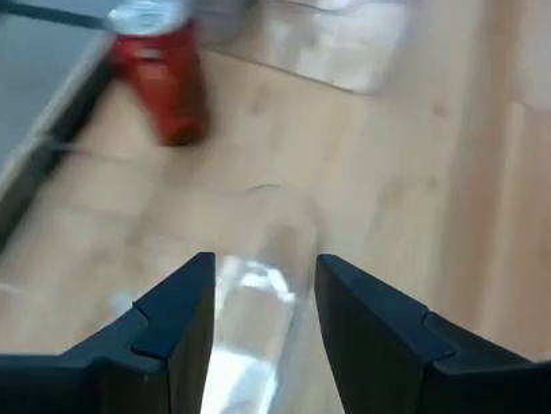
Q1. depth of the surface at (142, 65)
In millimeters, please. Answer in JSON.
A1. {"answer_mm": 285}

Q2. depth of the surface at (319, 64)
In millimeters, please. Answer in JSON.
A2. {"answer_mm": 423}

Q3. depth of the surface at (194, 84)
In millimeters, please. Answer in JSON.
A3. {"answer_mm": 320}

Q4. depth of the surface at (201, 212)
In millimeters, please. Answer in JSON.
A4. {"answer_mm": 349}

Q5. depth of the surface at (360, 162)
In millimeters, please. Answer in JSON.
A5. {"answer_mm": 371}

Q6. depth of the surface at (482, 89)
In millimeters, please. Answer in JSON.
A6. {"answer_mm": 406}

